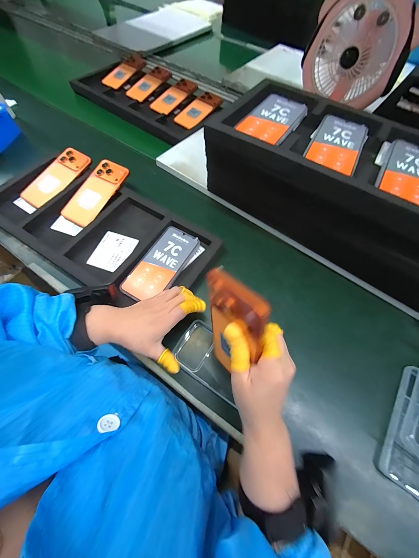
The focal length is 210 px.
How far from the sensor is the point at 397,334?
372 mm

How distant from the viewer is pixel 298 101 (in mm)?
393

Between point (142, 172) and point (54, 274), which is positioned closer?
point (54, 274)

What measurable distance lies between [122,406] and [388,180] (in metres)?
0.454

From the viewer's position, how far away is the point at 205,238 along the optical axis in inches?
16.60

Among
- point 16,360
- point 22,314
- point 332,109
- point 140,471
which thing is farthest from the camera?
point 332,109

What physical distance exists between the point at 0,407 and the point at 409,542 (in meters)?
0.482

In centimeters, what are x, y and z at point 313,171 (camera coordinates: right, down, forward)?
(14.5, -15.1, 29.1)

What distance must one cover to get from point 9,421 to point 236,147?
414 millimetres

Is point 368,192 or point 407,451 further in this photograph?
point 407,451

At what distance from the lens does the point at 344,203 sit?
30.4 cm

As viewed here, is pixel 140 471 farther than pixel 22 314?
No

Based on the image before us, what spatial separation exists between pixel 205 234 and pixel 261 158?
16.7 centimetres

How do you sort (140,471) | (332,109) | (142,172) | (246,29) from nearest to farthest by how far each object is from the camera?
1. (140,471)
2. (332,109)
3. (142,172)
4. (246,29)

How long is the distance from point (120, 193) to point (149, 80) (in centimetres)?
53.7

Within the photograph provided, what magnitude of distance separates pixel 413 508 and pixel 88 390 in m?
0.441

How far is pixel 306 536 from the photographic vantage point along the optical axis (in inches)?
7.68

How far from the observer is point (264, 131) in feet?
1.134

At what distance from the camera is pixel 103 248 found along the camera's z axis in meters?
0.429

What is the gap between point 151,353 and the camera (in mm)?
290

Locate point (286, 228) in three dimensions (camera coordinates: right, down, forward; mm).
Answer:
(154, -101, 418)

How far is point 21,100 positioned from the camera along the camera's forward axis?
2.159 feet

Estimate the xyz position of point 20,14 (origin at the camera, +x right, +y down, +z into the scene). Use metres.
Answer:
(-0.919, -1.285, 1.011)
